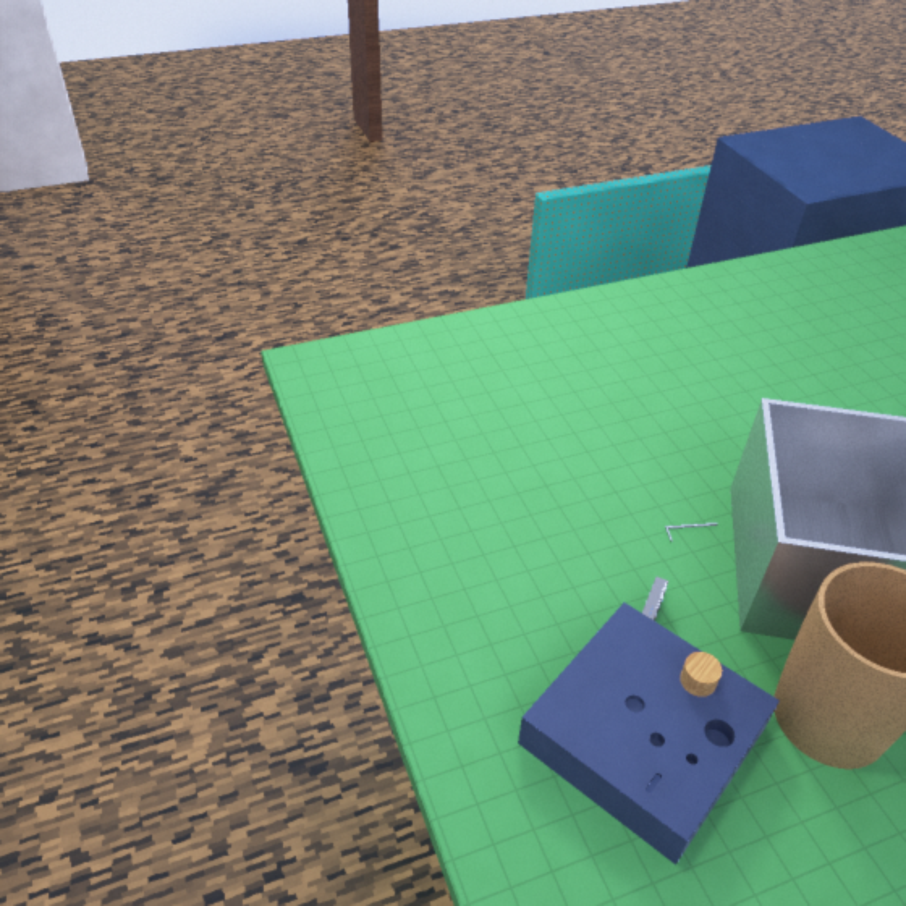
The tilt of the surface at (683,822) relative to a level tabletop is 0°.
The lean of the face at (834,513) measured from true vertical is 90°.
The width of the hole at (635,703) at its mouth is 0.7 in.
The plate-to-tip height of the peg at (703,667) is 0.9 in.
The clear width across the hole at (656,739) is 0.5 in.
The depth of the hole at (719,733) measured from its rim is 0.7 in.
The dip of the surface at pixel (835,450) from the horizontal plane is 90°.
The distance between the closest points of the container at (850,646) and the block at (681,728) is 0.4 in.
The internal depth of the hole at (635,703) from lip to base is 0.3 in.
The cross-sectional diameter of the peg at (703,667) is 1.3 in.
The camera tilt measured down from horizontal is 43°.
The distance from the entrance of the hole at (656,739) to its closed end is 0.4 in.
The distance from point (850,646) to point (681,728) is 7.8 in.
